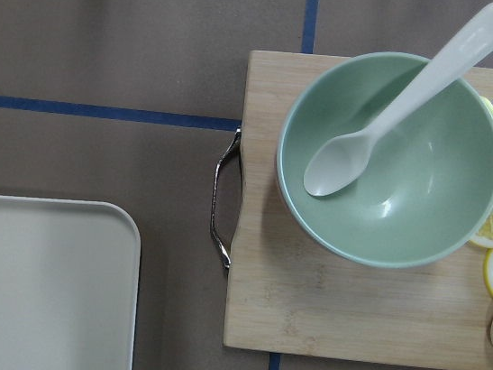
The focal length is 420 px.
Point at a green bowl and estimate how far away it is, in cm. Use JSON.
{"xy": [422, 197], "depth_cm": 29.5}
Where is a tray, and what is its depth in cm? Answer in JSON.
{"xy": [27, 280], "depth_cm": 34.9}
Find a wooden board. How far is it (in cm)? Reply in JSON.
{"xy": [299, 300], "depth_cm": 32.8}
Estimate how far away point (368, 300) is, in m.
0.327
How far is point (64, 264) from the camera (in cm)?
34.9
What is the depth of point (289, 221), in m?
0.331
